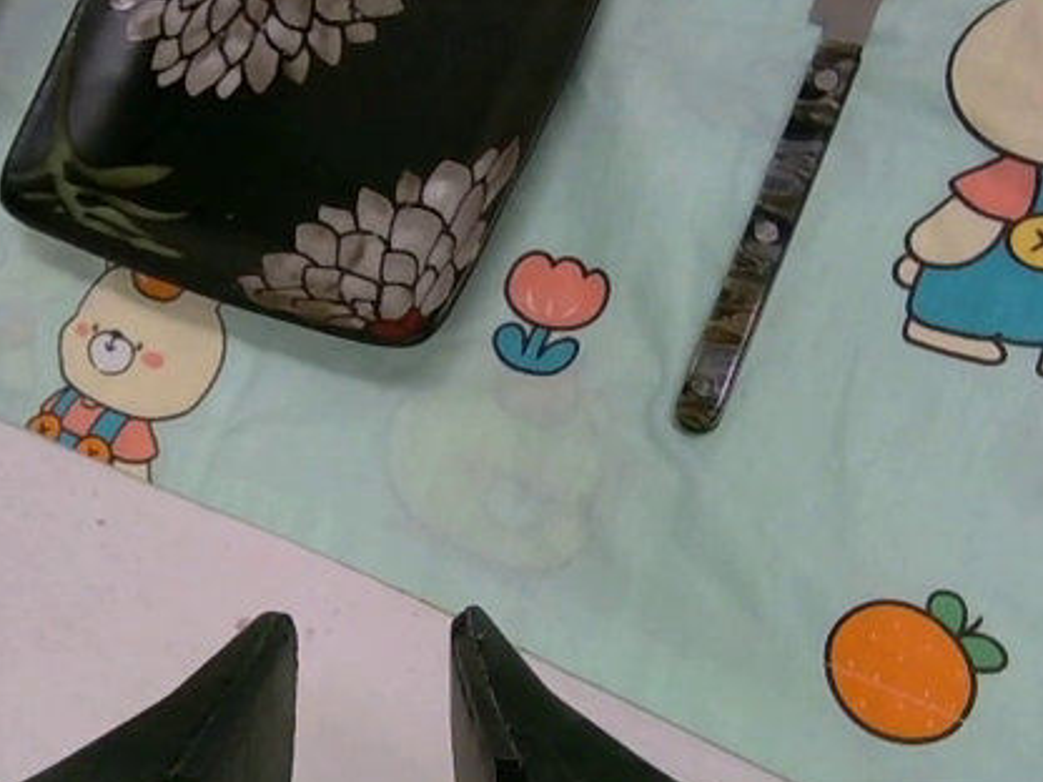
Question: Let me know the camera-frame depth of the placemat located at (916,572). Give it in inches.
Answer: The depth is 9.8 inches.

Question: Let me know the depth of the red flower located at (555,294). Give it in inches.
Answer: The depth is 11.7 inches.

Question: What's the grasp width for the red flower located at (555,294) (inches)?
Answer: Just about 1.2 inches.

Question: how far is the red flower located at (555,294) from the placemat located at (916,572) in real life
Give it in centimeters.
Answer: Somewhere around 12.6 centimeters.

